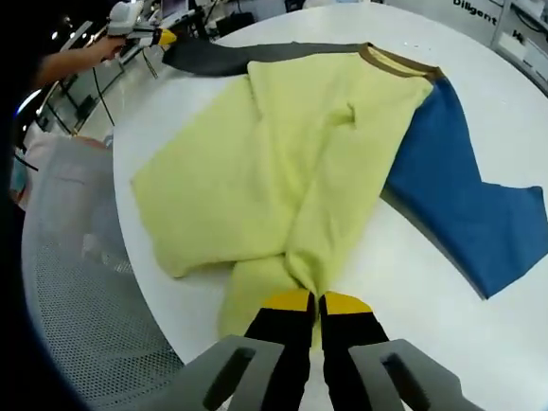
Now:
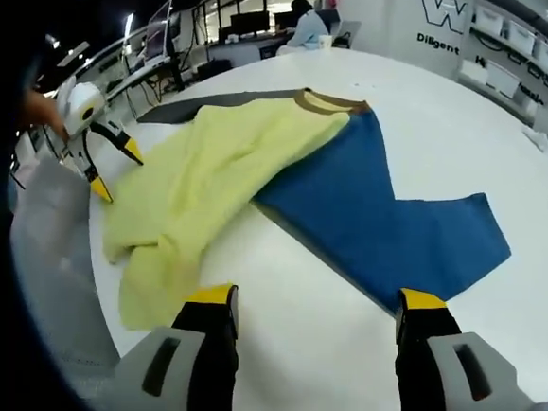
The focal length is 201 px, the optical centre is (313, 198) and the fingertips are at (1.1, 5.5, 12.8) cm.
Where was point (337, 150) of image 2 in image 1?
[426, 122]
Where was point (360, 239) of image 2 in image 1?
[460, 221]
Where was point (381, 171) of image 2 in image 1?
[467, 150]
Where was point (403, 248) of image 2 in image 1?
[489, 232]
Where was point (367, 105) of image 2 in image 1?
[441, 72]
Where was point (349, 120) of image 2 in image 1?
[432, 89]
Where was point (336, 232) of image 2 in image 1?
[442, 213]
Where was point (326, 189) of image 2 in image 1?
[426, 166]
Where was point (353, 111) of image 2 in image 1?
[428, 77]
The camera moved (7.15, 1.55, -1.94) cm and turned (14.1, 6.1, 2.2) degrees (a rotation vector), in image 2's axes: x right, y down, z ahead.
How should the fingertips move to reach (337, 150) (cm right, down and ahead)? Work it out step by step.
Match in image 1: (426, 122)
Lens distortion: too large to triangulate
Depth ~ 22.7 cm
Right of the camera ~ 2.7 cm
Down from the camera ~ -5.6 cm
From the fingertips = (right, down, depth) - fingertips = (2.7, -5.6, 22.7) - (1.1, 5.5, 12.8) = (1.6, -11.1, 9.9) cm
Would closing now pinch that exact spot? no
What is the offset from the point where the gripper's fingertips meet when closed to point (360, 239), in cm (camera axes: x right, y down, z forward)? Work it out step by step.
Match in image 1: (460, 221)
Lens distortion: too large to triangulate
Depth ~ 15.9 cm
Right of the camera ~ 3.8 cm
Down from the camera ~ 3.4 cm
From the fingertips = (right, down, depth) - fingertips = (3.8, 3.4, 15.9) - (1.1, 5.5, 12.8) = (2.7, -2.1, 3.1) cm
Would closing now pinch that exact spot? no
